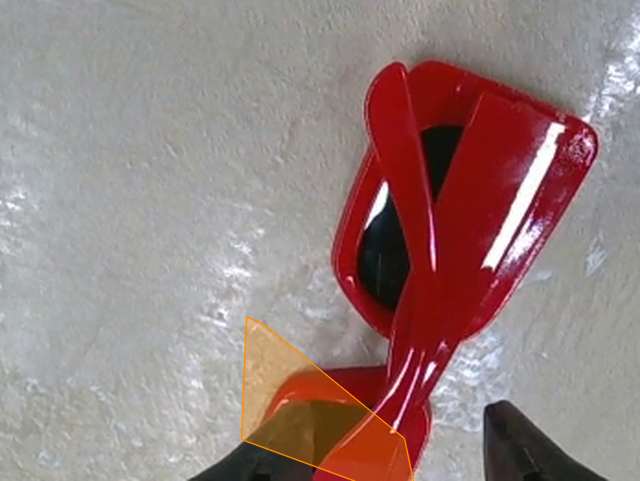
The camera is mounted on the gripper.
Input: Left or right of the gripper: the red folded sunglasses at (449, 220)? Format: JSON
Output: {"result": "right"}
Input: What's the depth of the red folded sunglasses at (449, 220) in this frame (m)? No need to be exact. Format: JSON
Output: {"result_m": 0.14}
